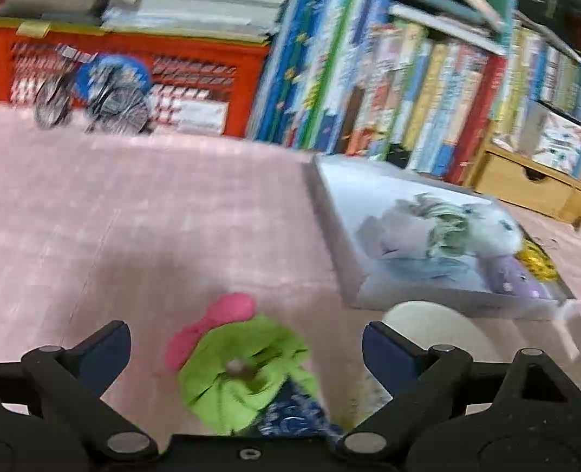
Which is nearer in depth, the surface at (536, 104) or the surface at (522, 316)? Use a full sentence.
=> Of the surface at (536, 104) and the surface at (522, 316), the camera is closer to the surface at (522, 316).
At what distance from the camera does the surface at (180, 13) appear? Use a full sentence.
=> The surface at (180, 13) appears at a camera distance of 40.9 centimeters.
Depth of the surface at (48, 12) from the viewer? Use a full sentence.
=> The distance between the lens and the surface at (48, 12) is 38.2 centimeters.
Compute the depth of the surface at (344, 313) in camera coordinates. Use a full sentence.
=> The estimated depth of the surface at (344, 313) from the camera is 32.2 centimeters.
How far off is the surface at (18, 385) from whoever took this picture? Use a full sentence.
=> From the lens, the surface at (18, 385) is about 7.5 centimeters away.
